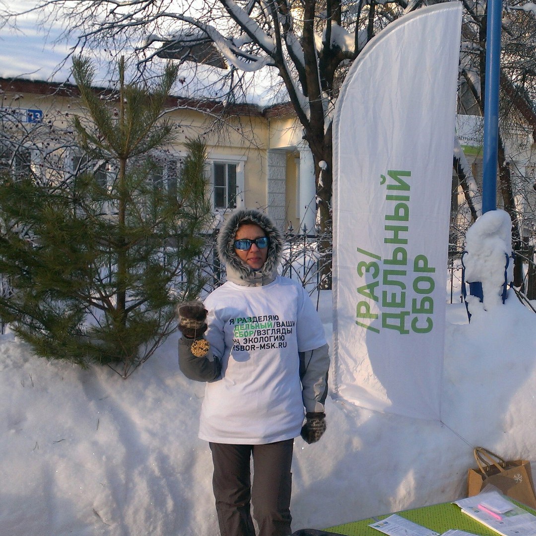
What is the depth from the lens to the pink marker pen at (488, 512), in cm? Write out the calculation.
Edges: (477, 505), (502, 520)
Physical size parallel to the image plane ≈ 11.8 cm
Apparent size = sqrt((502 - 477)^2 + (520 - 505)^2) = 29 px
Focal length ≈ 580 px
Depth = focal length * physical size / apparent size = 580 * 11.8 / 29 = 236.0 cm
